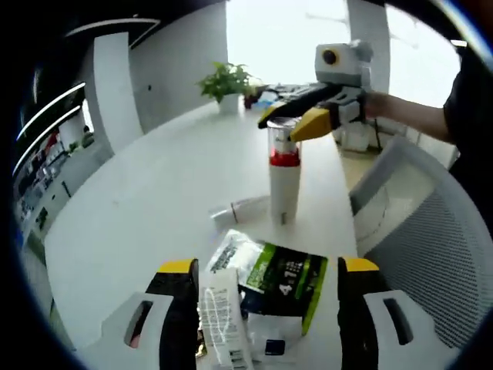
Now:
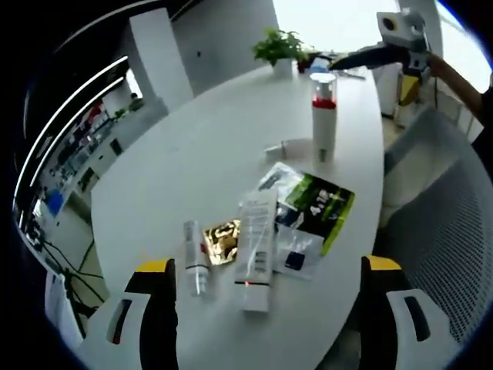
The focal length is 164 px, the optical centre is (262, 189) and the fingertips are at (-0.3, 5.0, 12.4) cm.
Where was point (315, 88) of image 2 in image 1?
[272, 139]
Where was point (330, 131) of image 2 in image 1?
[293, 192]
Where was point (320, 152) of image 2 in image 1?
[280, 215]
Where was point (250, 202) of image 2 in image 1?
[205, 289]
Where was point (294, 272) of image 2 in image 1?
[277, 358]
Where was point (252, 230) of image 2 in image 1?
[216, 326]
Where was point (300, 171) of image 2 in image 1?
[258, 240]
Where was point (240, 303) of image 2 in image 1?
out of view
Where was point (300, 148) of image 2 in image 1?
[255, 210]
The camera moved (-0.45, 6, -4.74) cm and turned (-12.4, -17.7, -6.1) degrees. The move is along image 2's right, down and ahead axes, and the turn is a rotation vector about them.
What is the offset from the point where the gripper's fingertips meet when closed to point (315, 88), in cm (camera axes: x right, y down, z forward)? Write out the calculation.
In image 1: (272, 139)
Lens distortion: too large to triangulate
Depth ≈ 19.4 cm
Right of the camera ≈ 7.7 cm
Down from the camera ≈ -14.6 cm
From the fingertips = (right, down, depth) − fingertips = (7.7, -14.6, 19.4) − (-0.3, 5.0, 12.4) = (8.0, -19.6, 7.0) cm
If I closed now, would that point be between the fingertips? no
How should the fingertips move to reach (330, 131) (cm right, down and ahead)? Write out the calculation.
In image 1: (293, 192)
Lens distortion: too large to triangulate
Depth ≈ 22.9 cm
Right of the camera ≈ 10.8 cm
Down from the camera ≈ -9.1 cm
From the fingertips = (right, down, depth) − fingertips = (10.8, -9.1, 22.9) − (-0.3, 5.0, 12.4) = (11.1, -14.1, 10.5) cm
If I closed now, would that point be between the fingertips? no
